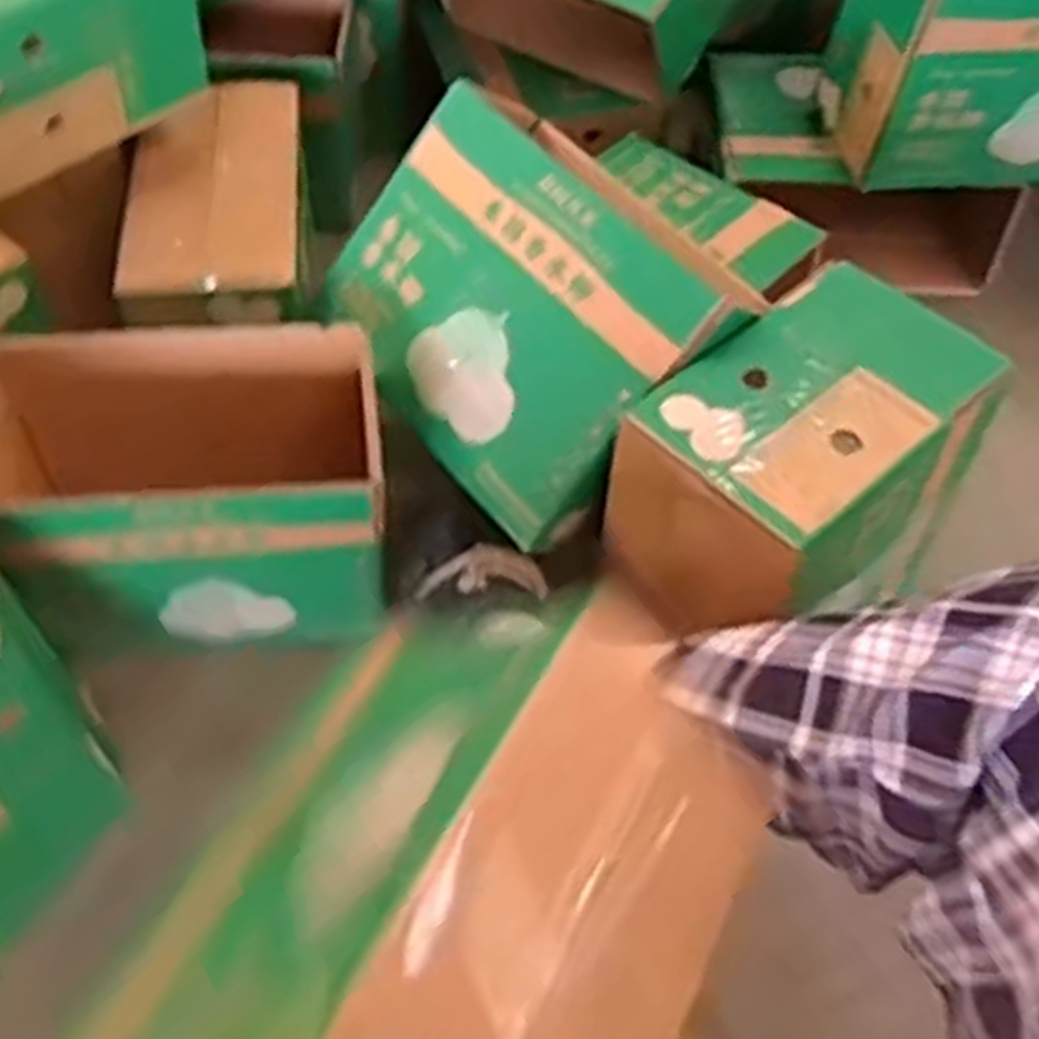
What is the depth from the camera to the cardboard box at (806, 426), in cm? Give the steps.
Edge pixels: (870, 275), (678, 636)
True span across the view ≈ 26.8 cm
Span in the image = √((870 − 678)² + (636 − 275)²) = 409 px
Focal length ≈ 1170 px
Distance = focal length × true span ÷ span in the image = 1170 × 26.8 ÷ 409 = 76.7 cm
